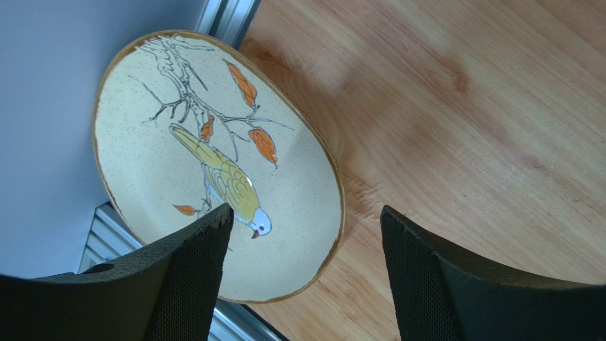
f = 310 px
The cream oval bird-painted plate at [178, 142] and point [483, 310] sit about 0.213 m from each other.
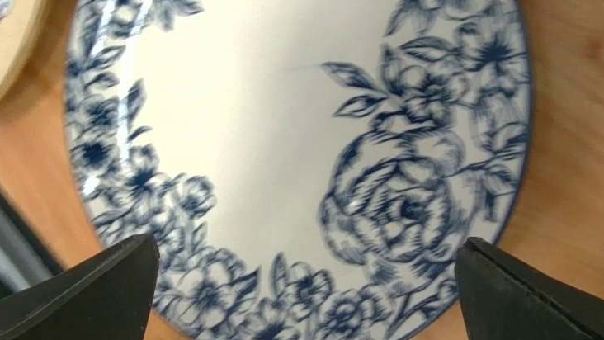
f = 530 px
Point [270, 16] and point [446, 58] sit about 0.078 m from each other.
